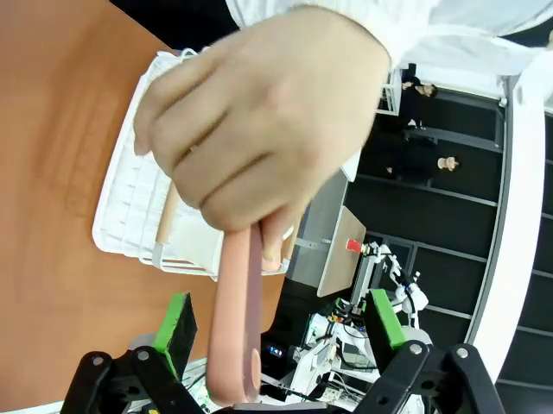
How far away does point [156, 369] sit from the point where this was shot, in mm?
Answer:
81
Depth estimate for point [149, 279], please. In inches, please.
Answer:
20.0
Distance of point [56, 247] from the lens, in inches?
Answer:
13.3
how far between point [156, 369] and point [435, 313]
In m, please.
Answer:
4.773
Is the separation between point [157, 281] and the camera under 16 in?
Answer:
No.
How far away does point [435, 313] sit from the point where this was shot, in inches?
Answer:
157.0
